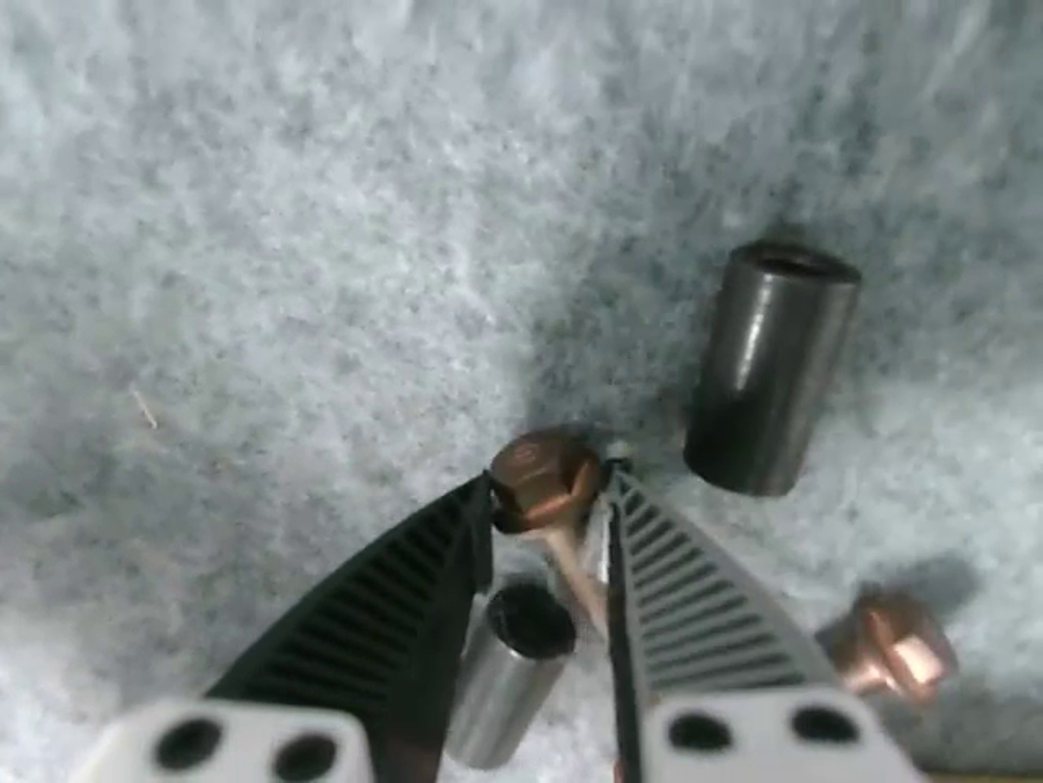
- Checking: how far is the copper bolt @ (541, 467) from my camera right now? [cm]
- 11.5 centimetres
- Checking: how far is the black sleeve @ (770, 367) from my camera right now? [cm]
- 10.3 centimetres
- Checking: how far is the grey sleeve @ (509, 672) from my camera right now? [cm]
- 13.2 centimetres
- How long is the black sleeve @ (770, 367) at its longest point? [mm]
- 37 millimetres
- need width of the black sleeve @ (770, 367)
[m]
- 0.018 metres
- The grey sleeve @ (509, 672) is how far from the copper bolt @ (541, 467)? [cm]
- 4.3 centimetres
